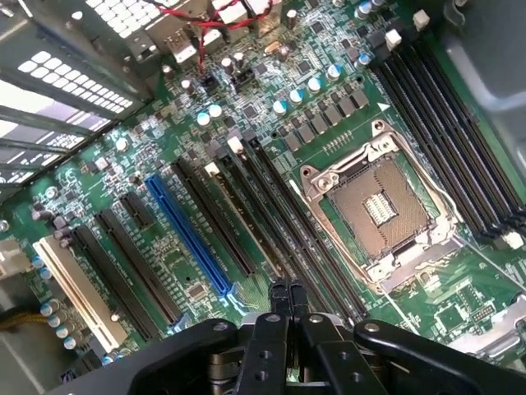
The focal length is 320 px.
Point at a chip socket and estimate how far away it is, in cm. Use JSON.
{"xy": [382, 210], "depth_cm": 21.5}
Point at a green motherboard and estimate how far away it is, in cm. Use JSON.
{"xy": [466, 281], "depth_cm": 21.8}
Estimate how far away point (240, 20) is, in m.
0.19
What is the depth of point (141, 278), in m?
0.21
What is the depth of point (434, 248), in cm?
20.8
